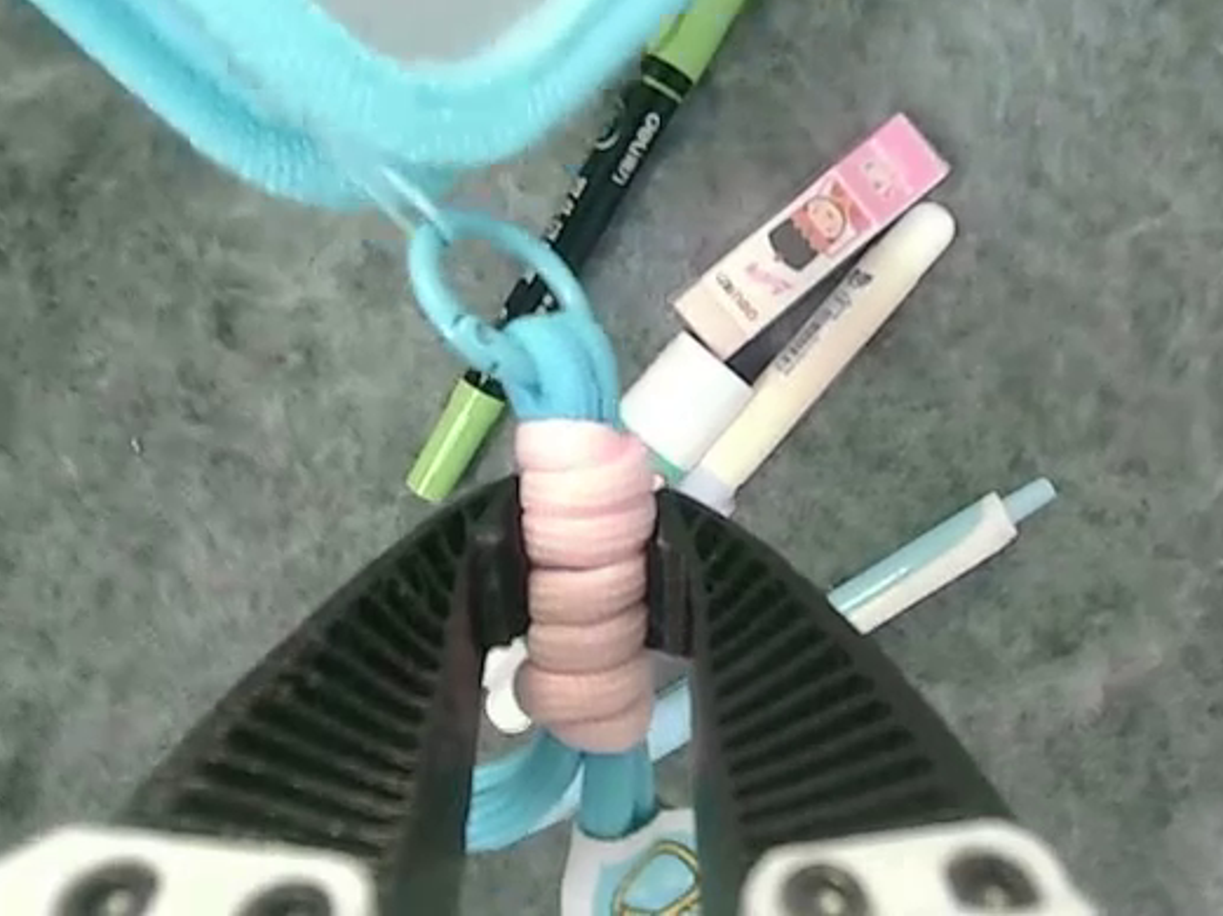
How long is the pink ribbed charm near [585, 470] from one end to the other? -> 1.6 inches.
the pink ribbed charm near [585, 470], width -> 0.5 inches.
